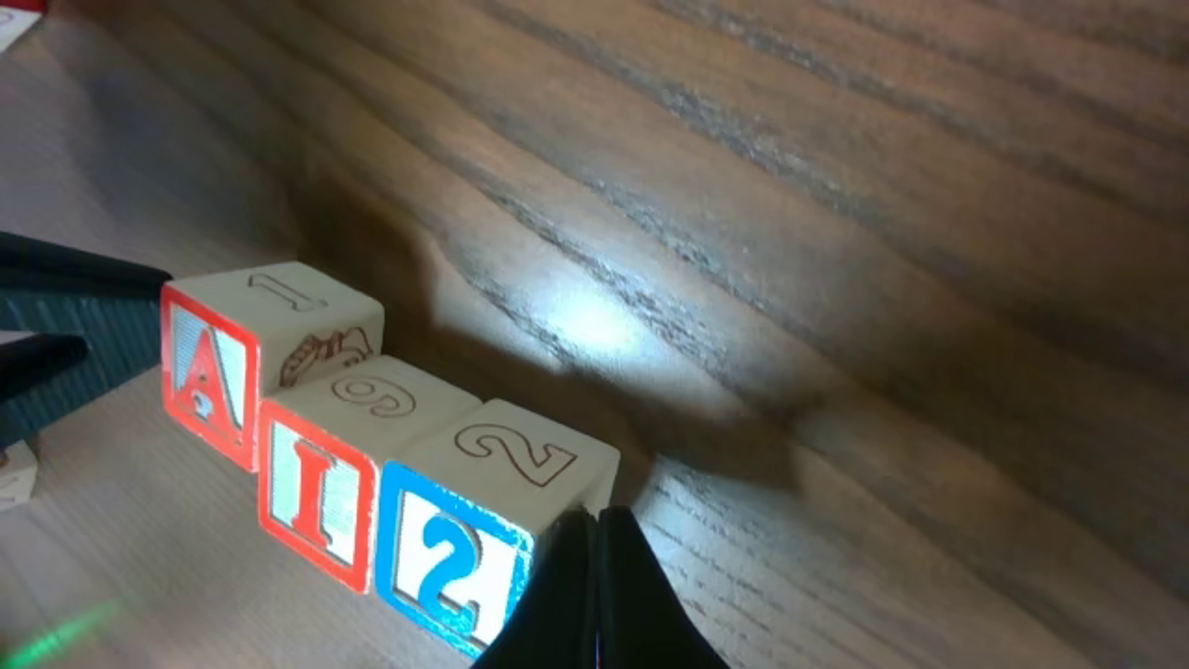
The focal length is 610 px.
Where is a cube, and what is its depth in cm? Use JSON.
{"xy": [480, 485], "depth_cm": 9.4}
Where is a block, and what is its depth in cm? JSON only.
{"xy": [266, 326], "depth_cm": 10.8}
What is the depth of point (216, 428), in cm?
11.8
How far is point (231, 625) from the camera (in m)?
0.196
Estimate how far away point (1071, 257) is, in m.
0.075
